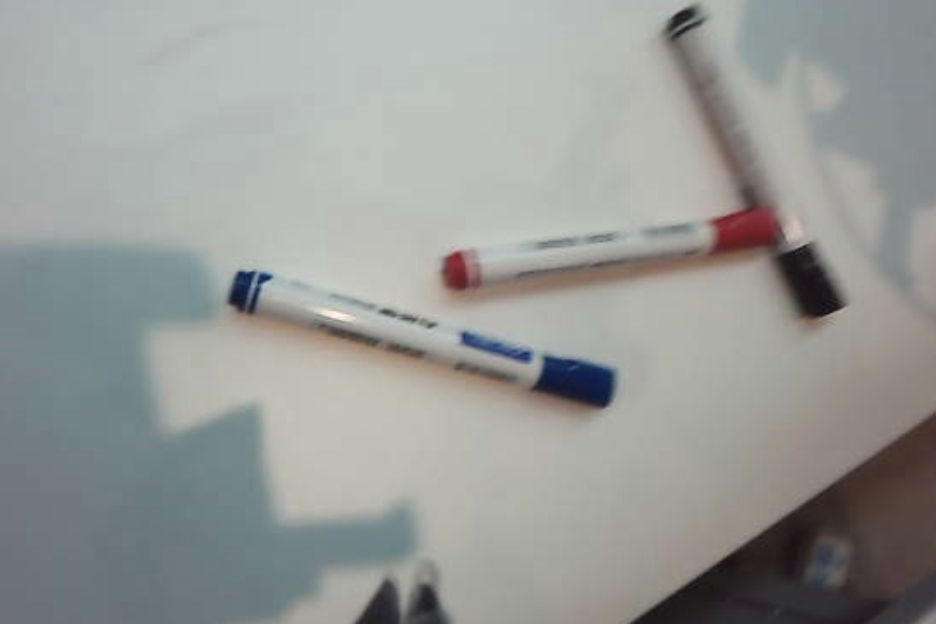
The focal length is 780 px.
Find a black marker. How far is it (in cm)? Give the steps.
Location: (811, 282)
Opposite edges: (678, 12), (826, 315)
Span in the image = √((826 - 678)² + (315 - 12)²) = 337 px
Actual span ≈ 14.4 cm
Distance = focal length · actual span / span in the image = 780 · 14.4 / 337 = 33.3 cm
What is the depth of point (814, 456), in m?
0.34
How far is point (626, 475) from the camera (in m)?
0.31
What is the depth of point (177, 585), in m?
0.26
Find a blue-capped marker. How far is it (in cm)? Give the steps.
Location: (368, 324)
Opposite edges: (233, 286), (614, 389)
Span in the image = √((614 - 233)² + (389 - 286)²) = 395 px
Actual span ≈ 14.3 cm
Distance = focal length · actual span / span in the image = 780 · 14.3 / 395 = 28.2 cm
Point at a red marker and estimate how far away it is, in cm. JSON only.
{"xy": [749, 229], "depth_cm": 32.6}
